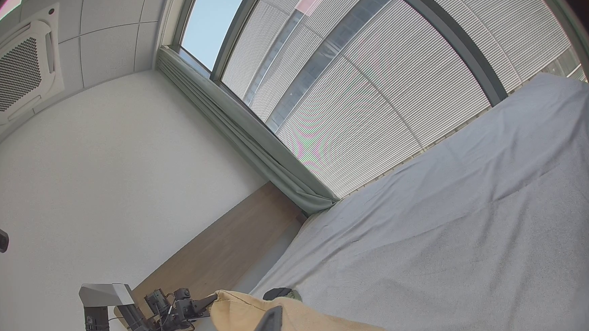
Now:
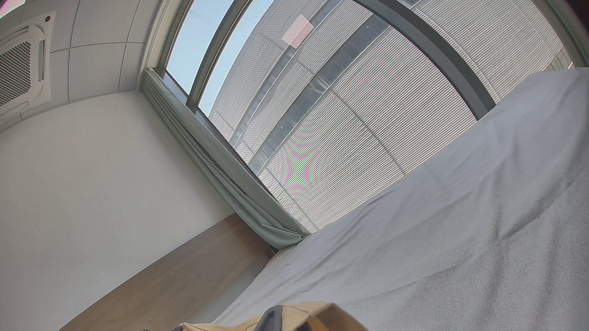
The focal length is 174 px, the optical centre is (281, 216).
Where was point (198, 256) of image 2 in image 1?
[241, 222]
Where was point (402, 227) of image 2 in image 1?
[428, 192]
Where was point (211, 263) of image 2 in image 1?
[253, 228]
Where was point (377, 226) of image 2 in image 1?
[407, 191]
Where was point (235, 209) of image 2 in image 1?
[270, 178]
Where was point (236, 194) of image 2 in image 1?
[271, 164]
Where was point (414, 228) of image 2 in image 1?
[438, 193]
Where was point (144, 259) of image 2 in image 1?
[192, 229]
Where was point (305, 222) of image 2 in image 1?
[334, 188]
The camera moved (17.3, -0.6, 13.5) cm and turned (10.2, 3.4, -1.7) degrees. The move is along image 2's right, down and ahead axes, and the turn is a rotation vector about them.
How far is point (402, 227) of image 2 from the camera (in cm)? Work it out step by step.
In image 1: (428, 192)
Lens distortion: too large to triangulate
Estimated depth ≈ 39.3 cm
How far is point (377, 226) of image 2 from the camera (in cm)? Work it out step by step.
In image 1: (407, 191)
Lens distortion: too large to triangulate
Estimated depth ≈ 51.2 cm
